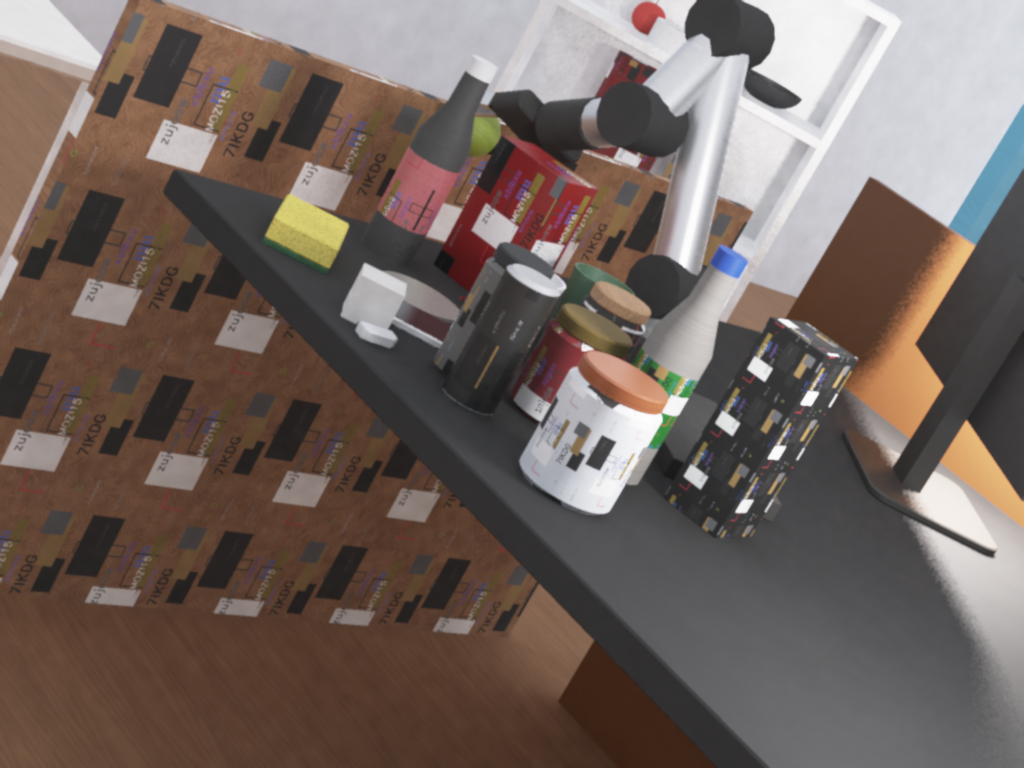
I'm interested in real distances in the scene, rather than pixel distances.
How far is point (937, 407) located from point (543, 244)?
52.9cm

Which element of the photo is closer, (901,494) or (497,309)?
(497,309)

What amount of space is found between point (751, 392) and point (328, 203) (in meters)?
0.768

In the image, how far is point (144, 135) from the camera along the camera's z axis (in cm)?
217.1

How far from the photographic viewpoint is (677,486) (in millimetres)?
1823

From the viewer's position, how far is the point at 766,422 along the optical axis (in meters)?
1.774

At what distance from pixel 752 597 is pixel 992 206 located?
3000mm

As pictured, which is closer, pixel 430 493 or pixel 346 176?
pixel 346 176

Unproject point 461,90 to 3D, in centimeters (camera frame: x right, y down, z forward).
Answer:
(-5.2, -30.5, 205.1)

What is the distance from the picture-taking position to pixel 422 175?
2061mm

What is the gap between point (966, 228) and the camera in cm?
451.3

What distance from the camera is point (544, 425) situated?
1.680 meters

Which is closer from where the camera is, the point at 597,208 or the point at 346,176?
the point at 346,176

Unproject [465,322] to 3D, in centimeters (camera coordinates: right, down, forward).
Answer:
(-4.3, -5.6, 181.1)

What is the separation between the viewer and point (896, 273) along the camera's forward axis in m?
2.630

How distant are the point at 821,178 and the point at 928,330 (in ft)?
13.562

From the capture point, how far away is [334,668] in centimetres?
267.2
